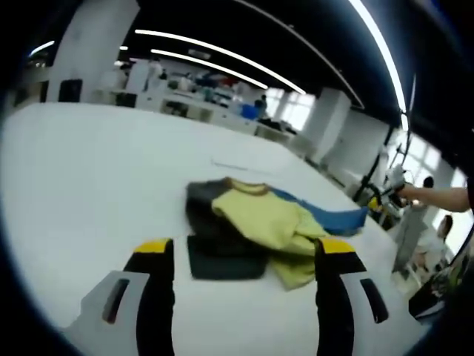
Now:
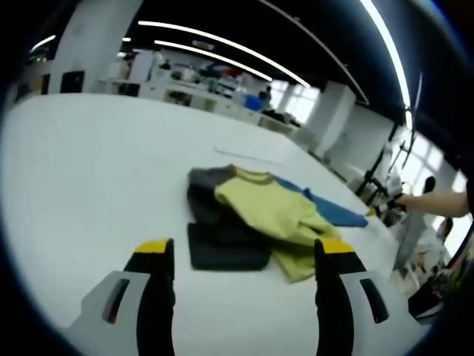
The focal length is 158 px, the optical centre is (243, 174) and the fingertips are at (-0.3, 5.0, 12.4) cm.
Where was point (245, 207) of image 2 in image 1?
[241, 219]
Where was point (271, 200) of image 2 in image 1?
[267, 211]
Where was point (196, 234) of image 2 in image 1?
[195, 246]
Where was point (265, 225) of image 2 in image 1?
[261, 236]
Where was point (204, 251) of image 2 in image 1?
[202, 262]
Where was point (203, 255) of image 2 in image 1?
[201, 265]
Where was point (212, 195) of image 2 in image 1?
[210, 208]
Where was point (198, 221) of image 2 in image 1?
[196, 233]
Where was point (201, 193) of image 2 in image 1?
[198, 207]
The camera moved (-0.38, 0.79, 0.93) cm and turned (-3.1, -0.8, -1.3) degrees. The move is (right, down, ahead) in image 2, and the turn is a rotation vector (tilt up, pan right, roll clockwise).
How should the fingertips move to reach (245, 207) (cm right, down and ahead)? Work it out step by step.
Match in image 1: (241, 219)
Lens distortion: small
Corrected for the turn = (241, 219) rotated by (3.1, 0.8, 1.3) degrees = (242, 210)
Shift in x = 242 − 245 = -3 px, too small to triangulate
Depth ≈ 24.6 cm
Right of the camera ≈ 0.4 cm
Down from the camera ≈ 5.3 cm
Offset = (right, down, depth) − fingertips = (0.4, 5.3, 24.6) − (-0.3, 5.0, 12.4) = (0.7, 0.3, 12.2) cm
Is that point where the fingertips would close? no
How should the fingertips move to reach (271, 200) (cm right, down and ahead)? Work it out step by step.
Match in image 1: (267, 211)
Lens distortion: small
Corrected for the turn = (267, 211) rotated by (3.1, 0.8, 1.3) degrees = (268, 203)
Shift in x = 268 − 271 = -3 px, too small to triangulate
Depth ≈ 33.5 cm
Right of the camera ≈ 6.1 cm
Down from the camera ≈ 5.8 cm
Offset = (right, down, depth) − fingertips = (6.1, 5.8, 33.5) − (-0.3, 5.0, 12.4) = (6.4, 0.8, 21.1) cm
Is that point where the fingertips would close? no
